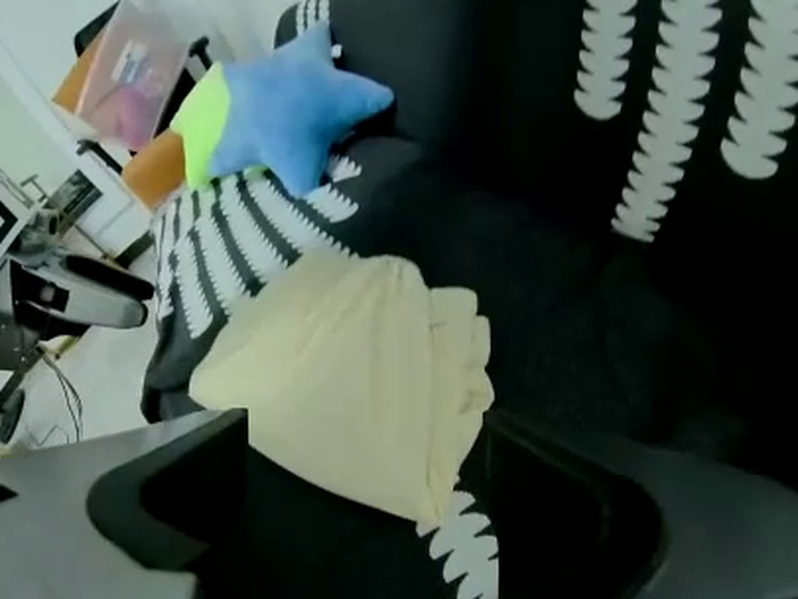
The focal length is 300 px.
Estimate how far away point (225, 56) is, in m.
1.17
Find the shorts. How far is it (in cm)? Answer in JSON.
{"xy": [347, 377], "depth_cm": 22.6}
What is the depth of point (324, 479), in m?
0.19
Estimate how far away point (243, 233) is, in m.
0.48
